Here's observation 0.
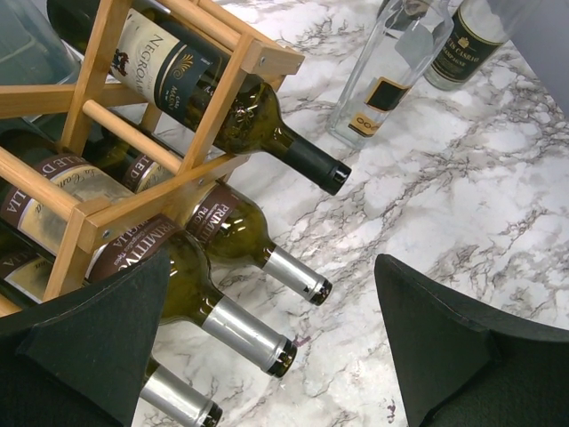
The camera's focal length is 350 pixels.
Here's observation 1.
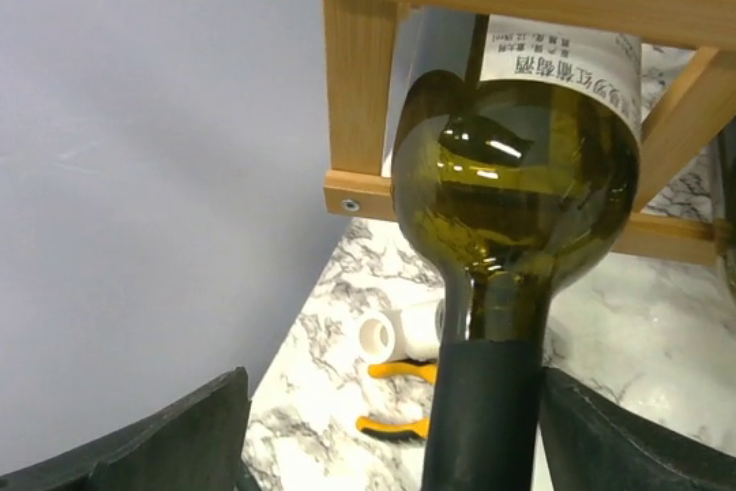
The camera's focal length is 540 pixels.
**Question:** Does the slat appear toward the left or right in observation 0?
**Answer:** left

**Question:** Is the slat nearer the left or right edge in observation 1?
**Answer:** right

